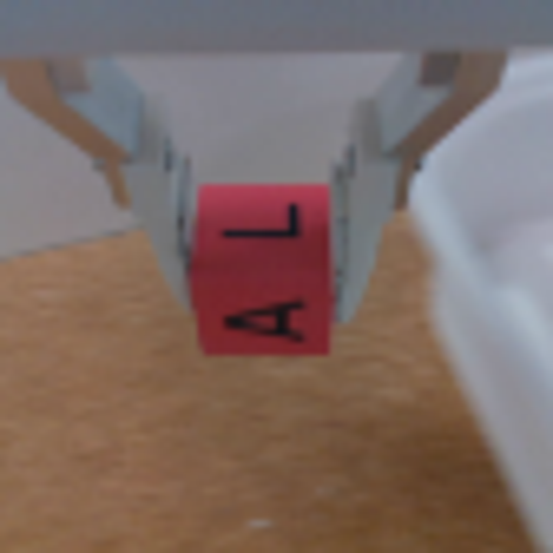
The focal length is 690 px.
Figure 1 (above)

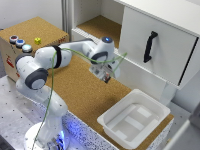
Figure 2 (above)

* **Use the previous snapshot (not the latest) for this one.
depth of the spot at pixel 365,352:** 0.364 m
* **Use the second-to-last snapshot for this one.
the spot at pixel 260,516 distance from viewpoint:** 0.311 m
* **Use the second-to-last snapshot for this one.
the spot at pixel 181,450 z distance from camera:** 0.335 m
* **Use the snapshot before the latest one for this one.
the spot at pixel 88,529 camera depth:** 0.313 m
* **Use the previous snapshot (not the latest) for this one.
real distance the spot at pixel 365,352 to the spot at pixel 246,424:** 0.073 m
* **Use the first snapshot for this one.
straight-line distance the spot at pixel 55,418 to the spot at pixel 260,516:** 0.118 m
